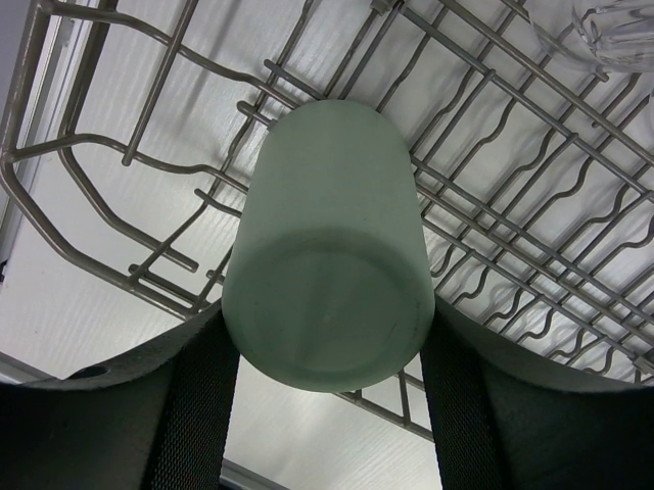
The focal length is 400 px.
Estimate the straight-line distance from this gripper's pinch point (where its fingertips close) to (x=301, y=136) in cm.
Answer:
6.5

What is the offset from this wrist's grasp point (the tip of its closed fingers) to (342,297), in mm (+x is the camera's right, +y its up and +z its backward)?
(4, 5, 42)

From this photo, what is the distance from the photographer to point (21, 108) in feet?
0.465

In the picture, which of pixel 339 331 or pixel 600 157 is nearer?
pixel 339 331

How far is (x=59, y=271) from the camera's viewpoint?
0.935 feet

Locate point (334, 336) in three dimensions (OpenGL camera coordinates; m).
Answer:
(0.000, -0.026, -0.114)

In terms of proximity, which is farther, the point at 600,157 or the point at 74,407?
the point at 600,157

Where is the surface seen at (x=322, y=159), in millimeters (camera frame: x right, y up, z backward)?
(-4, 29, -133)

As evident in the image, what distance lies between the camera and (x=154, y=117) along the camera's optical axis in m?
0.230

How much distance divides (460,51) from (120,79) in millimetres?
185

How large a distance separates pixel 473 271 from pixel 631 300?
0.108m

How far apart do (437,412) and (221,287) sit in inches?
7.84

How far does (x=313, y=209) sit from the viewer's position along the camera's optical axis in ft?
0.344

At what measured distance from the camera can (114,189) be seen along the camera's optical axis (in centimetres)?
25.4

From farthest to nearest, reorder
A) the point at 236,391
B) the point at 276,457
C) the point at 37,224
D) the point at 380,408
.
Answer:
the point at 276,457 > the point at 236,391 > the point at 380,408 > the point at 37,224

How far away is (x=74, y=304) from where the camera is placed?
0.297 metres

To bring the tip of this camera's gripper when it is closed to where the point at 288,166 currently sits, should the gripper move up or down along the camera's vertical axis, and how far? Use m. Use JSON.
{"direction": "up", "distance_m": 0.045}

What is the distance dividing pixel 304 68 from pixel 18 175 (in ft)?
0.657

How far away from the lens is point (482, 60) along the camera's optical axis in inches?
8.10

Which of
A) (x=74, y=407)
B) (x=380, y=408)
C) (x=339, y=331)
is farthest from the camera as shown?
(x=380, y=408)

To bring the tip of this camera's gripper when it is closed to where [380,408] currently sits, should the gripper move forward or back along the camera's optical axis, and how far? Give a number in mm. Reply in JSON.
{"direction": "forward", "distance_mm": 47}

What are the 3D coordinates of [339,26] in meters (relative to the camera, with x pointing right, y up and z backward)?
(0.003, 0.113, -0.203)

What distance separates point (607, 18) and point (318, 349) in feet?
0.623

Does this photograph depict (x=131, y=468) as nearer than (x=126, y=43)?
Yes

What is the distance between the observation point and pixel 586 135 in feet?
0.721

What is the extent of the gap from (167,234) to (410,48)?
0.187 m

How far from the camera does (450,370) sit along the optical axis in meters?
0.099
